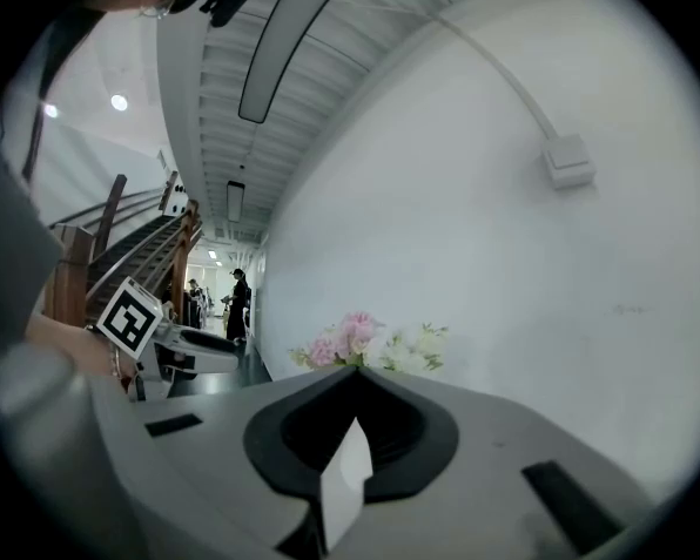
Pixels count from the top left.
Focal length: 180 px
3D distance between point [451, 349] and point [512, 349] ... 136 mm
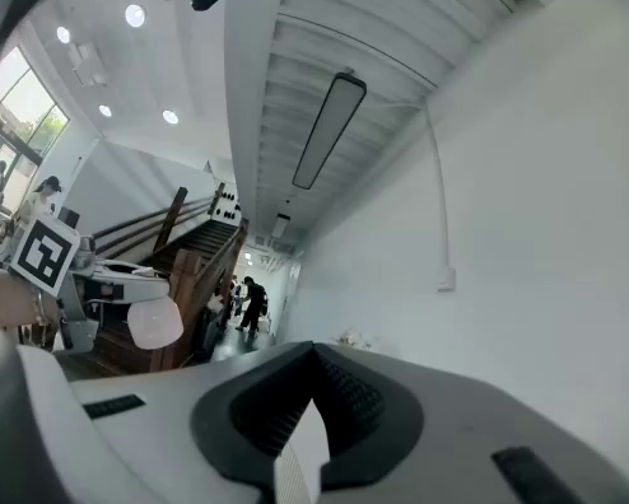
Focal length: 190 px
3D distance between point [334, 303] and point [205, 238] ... 3645 mm
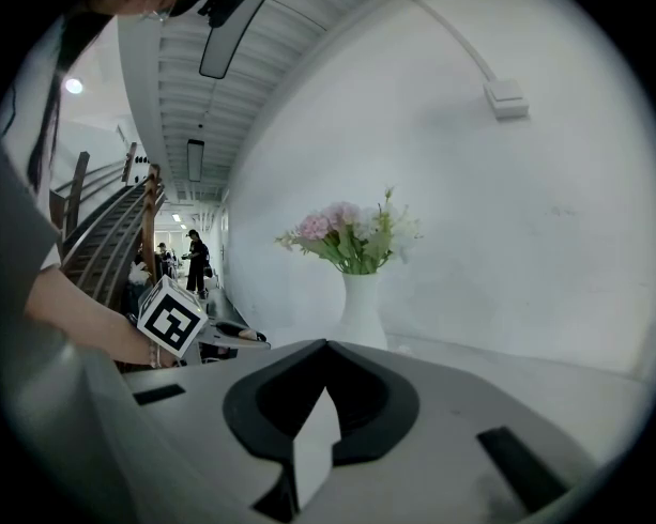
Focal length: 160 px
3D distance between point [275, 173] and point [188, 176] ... 2291 mm
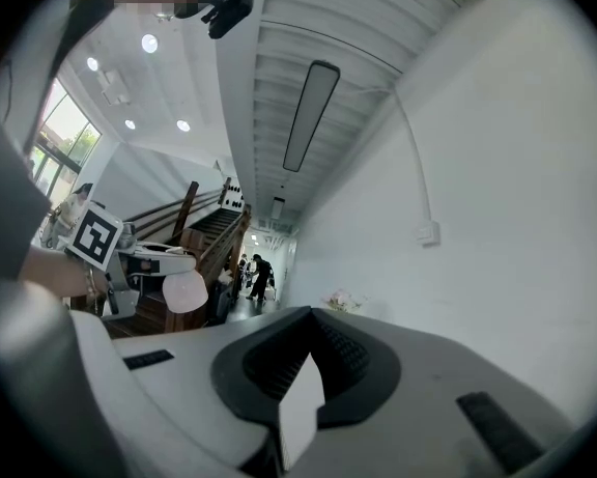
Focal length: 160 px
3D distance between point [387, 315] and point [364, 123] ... 1646 mm
